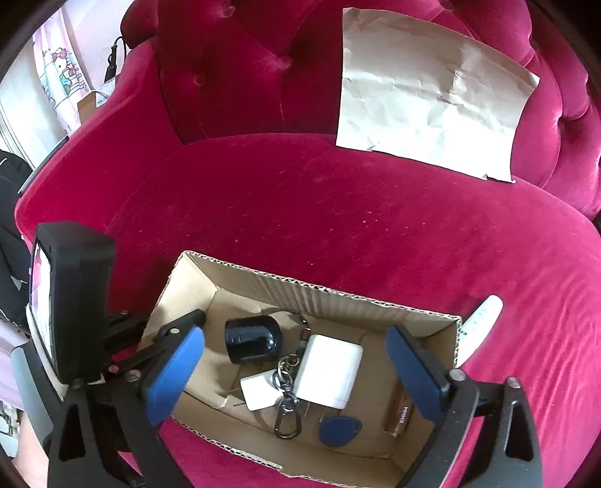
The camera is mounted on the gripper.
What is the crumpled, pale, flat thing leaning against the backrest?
It is a wrinkled sheet of paper.

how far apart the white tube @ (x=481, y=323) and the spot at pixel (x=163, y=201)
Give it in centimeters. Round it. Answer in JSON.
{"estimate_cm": 44}

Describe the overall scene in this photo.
An open cardboard box holding several small items, including a white block, a glossy black object and a metal clip, sits on a deep red velvet sofa. A creased sheet of paper rests against the tufted backrest, and black gripper fingers with blue pads reach in from the bottom of the view.

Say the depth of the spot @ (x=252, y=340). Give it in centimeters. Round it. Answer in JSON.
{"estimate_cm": 16}

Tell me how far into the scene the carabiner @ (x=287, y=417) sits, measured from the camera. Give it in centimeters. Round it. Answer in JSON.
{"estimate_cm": 16}

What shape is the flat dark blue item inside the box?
Rounded, roughly oval

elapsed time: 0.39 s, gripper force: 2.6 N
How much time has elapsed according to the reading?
The elapsed time is 0.39 s.

